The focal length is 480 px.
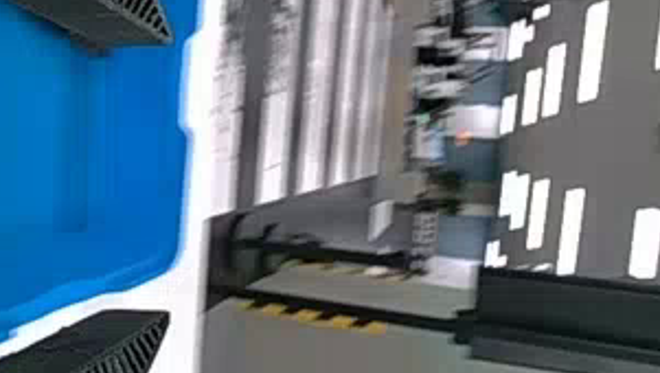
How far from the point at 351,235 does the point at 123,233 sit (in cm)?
524.8

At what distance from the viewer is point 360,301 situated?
2637 millimetres

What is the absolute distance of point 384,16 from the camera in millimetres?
6092

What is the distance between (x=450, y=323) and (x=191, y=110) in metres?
1.304

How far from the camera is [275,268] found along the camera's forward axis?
3064mm

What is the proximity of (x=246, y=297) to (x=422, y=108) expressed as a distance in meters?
8.574

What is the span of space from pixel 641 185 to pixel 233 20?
3.868 m

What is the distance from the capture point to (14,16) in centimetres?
31.5

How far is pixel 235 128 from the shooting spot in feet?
7.696

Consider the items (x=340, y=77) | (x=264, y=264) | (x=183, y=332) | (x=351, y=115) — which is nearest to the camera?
(x=183, y=332)

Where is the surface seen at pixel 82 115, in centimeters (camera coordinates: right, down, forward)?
(-19.7, -5.7, 37.9)

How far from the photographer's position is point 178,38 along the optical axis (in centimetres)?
38.5

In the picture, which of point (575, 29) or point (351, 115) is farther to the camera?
point (575, 29)

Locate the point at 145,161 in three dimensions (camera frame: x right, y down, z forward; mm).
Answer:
(-153, -21, 398)

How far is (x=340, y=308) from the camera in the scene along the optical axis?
1.677 metres

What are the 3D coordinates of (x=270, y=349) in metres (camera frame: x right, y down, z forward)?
(-0.318, 0.880, 2.575)

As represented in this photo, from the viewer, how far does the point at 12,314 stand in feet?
0.880

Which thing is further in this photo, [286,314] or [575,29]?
[575,29]

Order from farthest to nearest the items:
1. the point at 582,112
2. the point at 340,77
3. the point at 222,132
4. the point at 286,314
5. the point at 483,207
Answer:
the point at 483,207 > the point at 582,112 > the point at 340,77 > the point at 286,314 > the point at 222,132

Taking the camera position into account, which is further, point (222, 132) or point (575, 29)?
point (575, 29)

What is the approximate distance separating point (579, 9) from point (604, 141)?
2.721 metres

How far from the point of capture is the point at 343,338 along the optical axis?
247.2 cm

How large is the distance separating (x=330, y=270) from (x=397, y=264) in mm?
922
